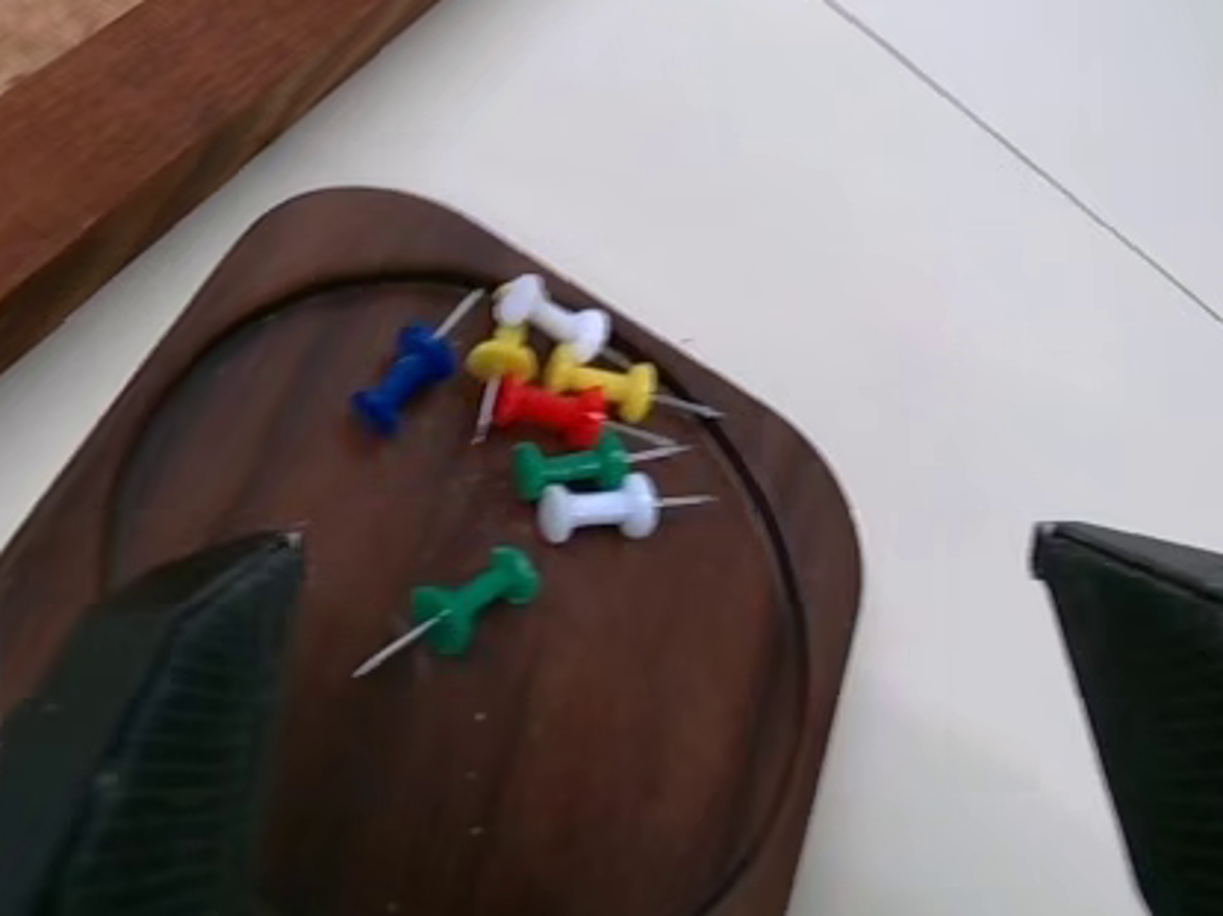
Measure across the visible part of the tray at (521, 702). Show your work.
Actual span ≈ 9.2 cm
Opposite edges: (91, 431), (794, 874)
Span in pixels = √((794 − 91)² + (874 − 431)²) = 831 px
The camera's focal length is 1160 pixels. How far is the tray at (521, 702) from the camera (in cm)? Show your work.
Depth = focal length × actual span ÷ span in pixels = 1160 × 9.2 ÷ 831 = 12.8 cm
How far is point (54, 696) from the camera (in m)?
0.07
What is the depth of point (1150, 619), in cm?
8.3
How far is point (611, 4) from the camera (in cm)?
20.0
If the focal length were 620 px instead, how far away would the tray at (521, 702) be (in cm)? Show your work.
Depth = focal length × actual span ÷ span in pixels = 620 × 9.2 ÷ 831 = 6.9 cm
